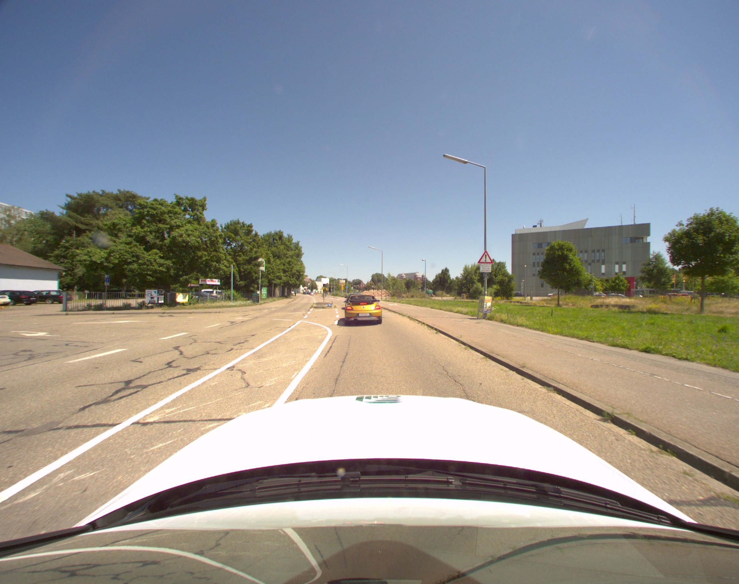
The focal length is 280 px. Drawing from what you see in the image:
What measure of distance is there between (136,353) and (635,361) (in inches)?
469

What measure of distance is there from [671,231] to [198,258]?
35659mm

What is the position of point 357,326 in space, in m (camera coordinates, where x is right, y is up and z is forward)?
(-0.77, -1.65, 12.81)

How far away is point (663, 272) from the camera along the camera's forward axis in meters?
40.5

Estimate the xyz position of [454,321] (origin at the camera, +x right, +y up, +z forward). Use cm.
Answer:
(394, -152, 1366)

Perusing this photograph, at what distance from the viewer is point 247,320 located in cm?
1583

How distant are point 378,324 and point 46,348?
10903mm

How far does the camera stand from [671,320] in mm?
13268

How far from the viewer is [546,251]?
30.1m

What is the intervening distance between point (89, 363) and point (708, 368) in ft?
42.5

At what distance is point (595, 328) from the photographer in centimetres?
992

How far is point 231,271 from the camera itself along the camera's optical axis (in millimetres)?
28396

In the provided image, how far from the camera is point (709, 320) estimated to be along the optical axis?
43.7ft

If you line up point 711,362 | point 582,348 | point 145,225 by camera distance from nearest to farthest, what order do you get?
point 711,362
point 582,348
point 145,225

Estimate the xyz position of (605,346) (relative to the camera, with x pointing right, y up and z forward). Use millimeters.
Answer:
(6134, -1471, 7329)

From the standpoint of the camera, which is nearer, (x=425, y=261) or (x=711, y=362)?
(x=711, y=362)

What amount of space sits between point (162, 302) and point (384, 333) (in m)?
20.9

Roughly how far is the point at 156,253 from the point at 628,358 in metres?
27.5

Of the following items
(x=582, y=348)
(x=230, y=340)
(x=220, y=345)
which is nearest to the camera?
(x=582, y=348)

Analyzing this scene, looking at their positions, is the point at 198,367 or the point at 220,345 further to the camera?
the point at 220,345

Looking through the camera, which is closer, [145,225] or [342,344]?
[342,344]

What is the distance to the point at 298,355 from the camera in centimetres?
686

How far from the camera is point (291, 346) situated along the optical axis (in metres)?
8.19
